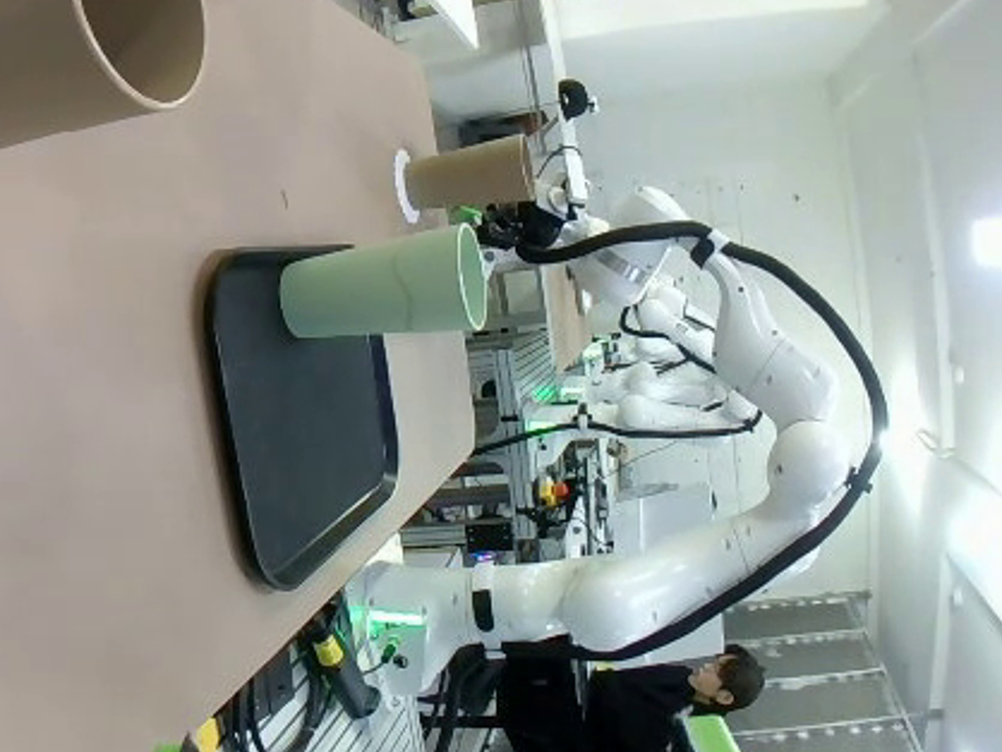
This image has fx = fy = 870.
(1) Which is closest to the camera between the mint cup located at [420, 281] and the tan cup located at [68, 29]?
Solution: the tan cup
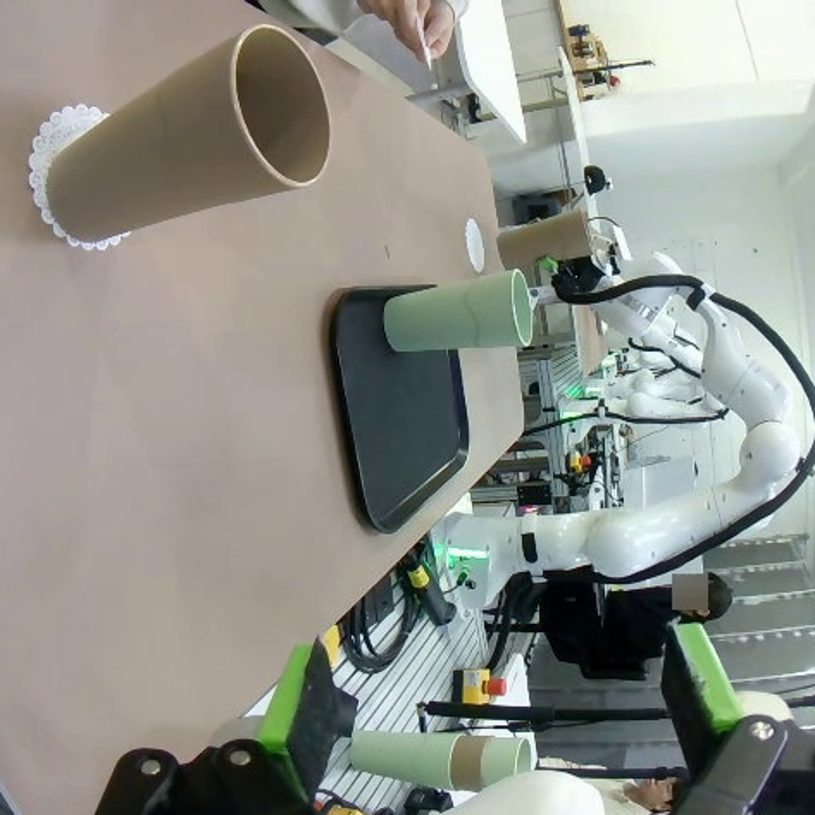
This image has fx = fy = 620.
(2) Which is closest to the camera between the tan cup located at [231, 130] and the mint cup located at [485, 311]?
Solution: the tan cup
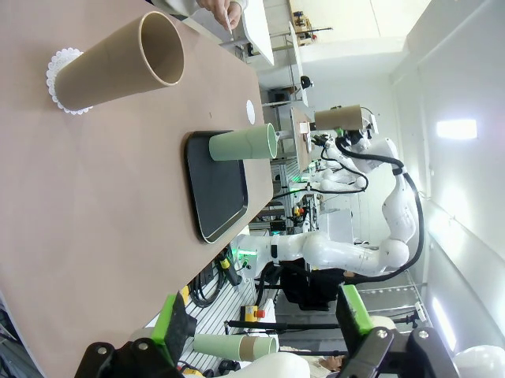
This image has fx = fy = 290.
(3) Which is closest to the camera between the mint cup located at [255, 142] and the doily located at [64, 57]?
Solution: the doily
